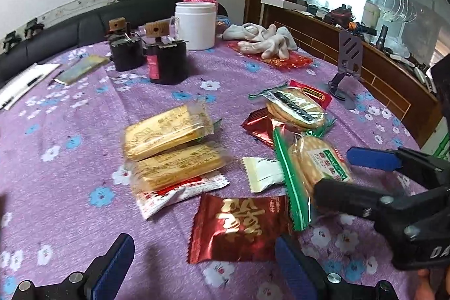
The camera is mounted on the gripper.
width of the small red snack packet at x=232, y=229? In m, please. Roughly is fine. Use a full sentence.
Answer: A gripper closing on the small red snack packet at x=232, y=229 needs an opening of about 0.04 m.
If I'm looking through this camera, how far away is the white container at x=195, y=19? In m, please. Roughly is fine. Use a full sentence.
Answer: The range from the camera to the white container at x=195, y=19 is 0.30 m.
